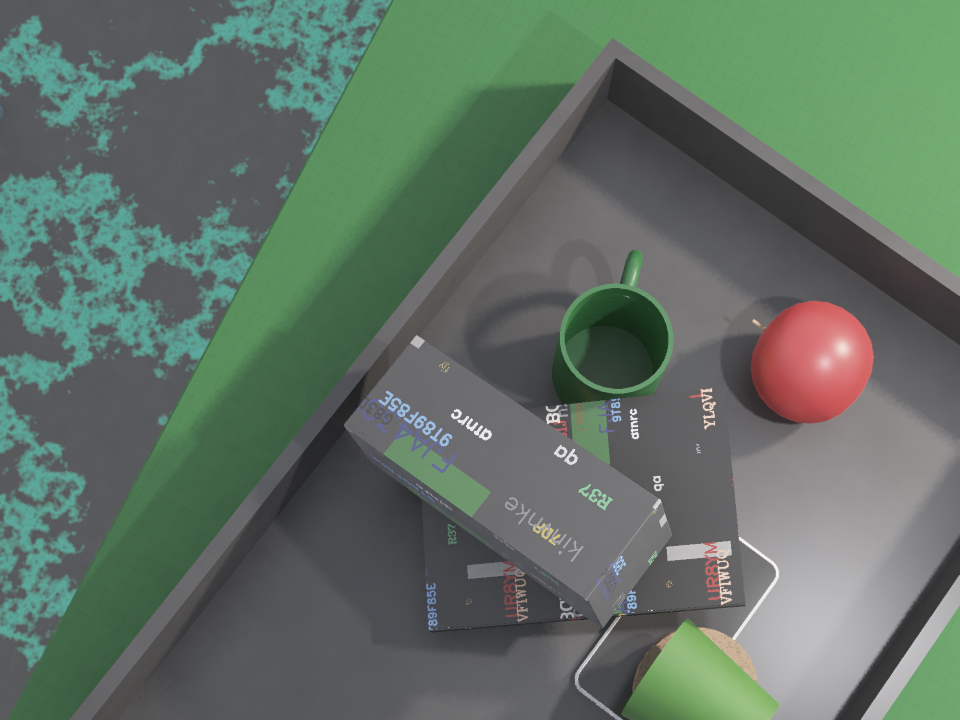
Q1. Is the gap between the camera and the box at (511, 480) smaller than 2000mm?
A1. Yes

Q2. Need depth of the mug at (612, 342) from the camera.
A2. Approx. 1198mm

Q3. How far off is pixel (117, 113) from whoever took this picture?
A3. Approx. 2148mm

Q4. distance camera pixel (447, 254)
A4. Approx. 1141mm

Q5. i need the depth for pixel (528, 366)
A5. Approx. 1197mm

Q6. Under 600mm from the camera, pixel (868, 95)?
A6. No

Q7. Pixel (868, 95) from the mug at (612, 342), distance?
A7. Approx. 266mm

